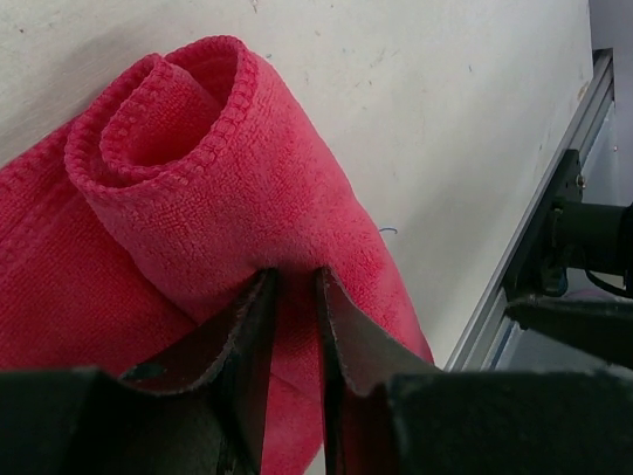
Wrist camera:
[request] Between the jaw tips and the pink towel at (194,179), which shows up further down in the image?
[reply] The jaw tips
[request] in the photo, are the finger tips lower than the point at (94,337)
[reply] No
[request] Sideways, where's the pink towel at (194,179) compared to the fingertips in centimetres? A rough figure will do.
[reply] Left: 2 cm
